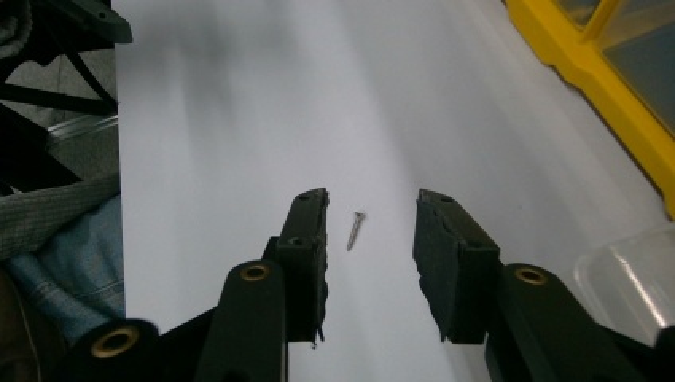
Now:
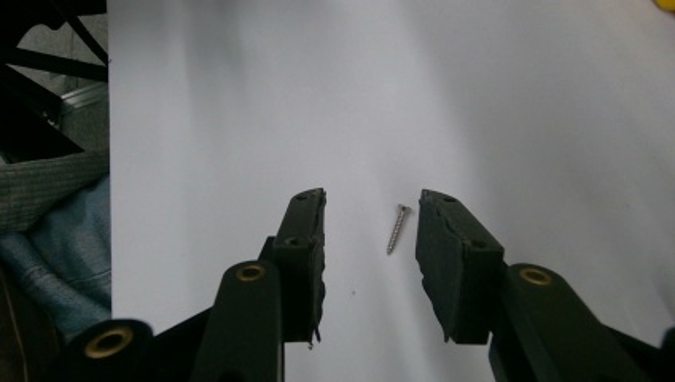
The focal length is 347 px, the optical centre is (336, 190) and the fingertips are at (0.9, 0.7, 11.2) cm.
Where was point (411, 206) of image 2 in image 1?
[364, 213]
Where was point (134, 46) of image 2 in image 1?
[140, 89]
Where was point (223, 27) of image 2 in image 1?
[215, 72]
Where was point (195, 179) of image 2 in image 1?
[193, 197]
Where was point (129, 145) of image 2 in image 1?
[136, 171]
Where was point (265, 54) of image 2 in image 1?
[250, 95]
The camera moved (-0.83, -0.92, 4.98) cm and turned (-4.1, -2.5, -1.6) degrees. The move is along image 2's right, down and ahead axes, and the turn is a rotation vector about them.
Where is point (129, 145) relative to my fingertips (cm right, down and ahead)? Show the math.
Same point in image 1: (136, 171)
Lens distortion: small
Without the rotation = (136, 171) rotated by (4.1, 2.5, 1.6) degrees = (155, 141)
Disparity in x = 155 - 129 = 26 px
Pixels from centre = 155 - 336 = -181 px
Depth = (focal length * move right - pixels from centre * move ahead) / disparity = (347 * (-0.83) - (-181) * 4.98) / 26 = (-288.01 - (-901.38)) / 26 = 613.37 / 26 = 23.6 cm
Right of the camera = (x - centre x) * depth / focal length = (129 - 336) * 23.6 / 347 = -14.1 cm
Down from the camera = (y - centre y) * depth / focal length = (145 - 190) * 23.6 / 347 = -3.1 cm
Offset = (right, down, depth) - fingertips = (-14.1, -3.1, 23.6) - (0.9, 0.7, 11.2) = (-15.0, -3.8, 12.4) cm
Between the fingers? no
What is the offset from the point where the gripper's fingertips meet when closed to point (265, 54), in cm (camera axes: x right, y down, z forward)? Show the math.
Same point in image 1: (250, 95)
Lens distortion: small, but there's too little parallax to triangulate reliably
Depth: about 22.8 cm
Right of the camera = (x - centre x) * depth / focal length = (265 - 336) * 22.8 / 347 = -4.7 cm
Down from the camera = (y - centre y) * depth / focal length = (54 - 190) * 22.8 / 347 = -8.9 cm
Offset = (right, down, depth) - fingertips = (-4.7, -8.9, 22.8) - (0.9, 0.7, 11.2) = (-5.6, -9.6, 11.6) cm
Between the fingers? no
